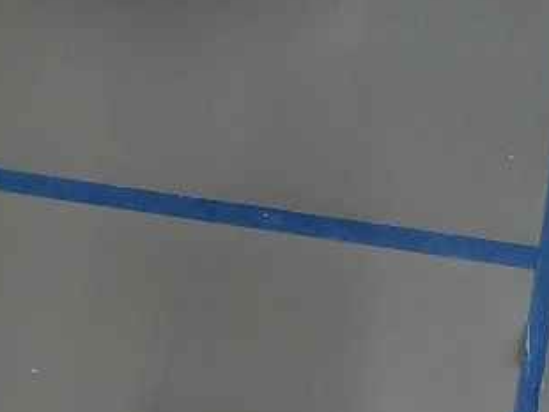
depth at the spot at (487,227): 34 cm
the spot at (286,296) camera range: 35 cm
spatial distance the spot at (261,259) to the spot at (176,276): 4 cm
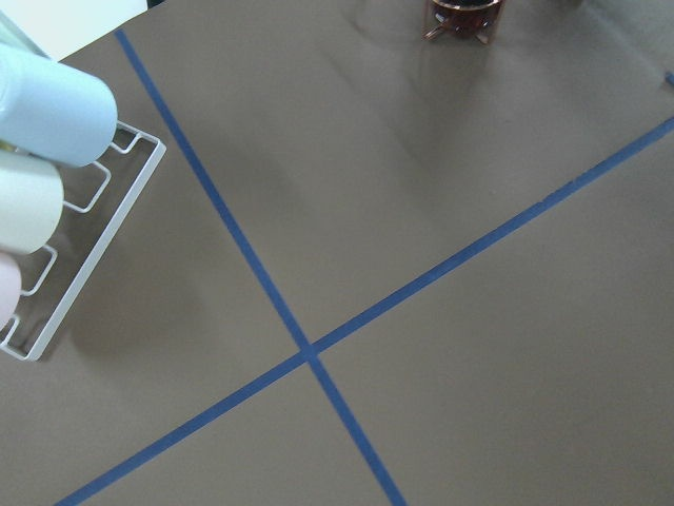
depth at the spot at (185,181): 45 cm
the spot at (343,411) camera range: 38 cm
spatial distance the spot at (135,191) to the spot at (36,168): 11 cm
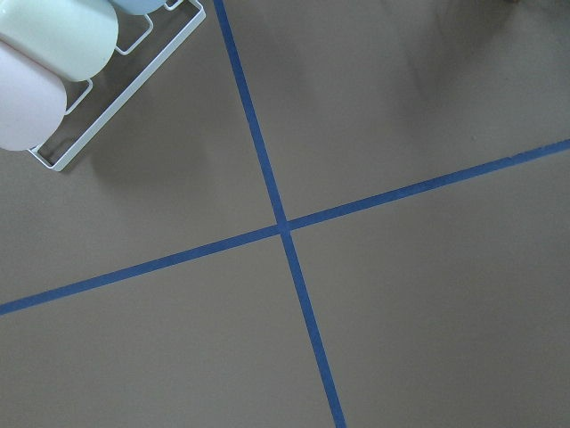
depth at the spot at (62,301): 40 cm
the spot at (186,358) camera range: 39 cm
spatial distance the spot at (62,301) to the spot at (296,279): 23 cm
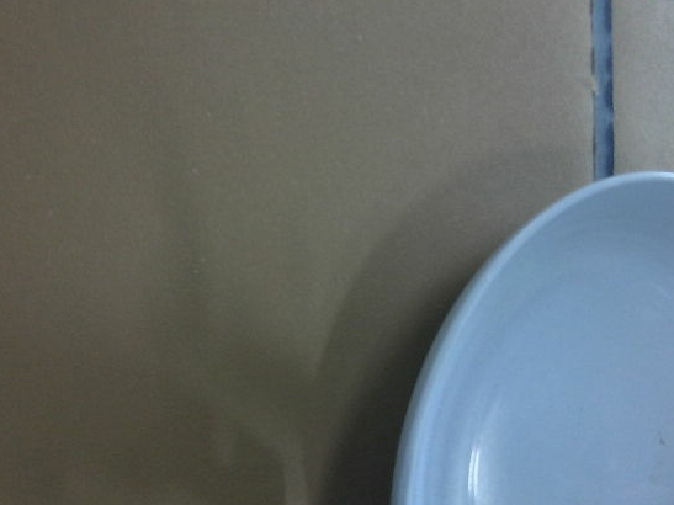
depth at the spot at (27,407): 14 cm
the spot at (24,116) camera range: 14 cm
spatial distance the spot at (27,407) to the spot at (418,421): 9 cm
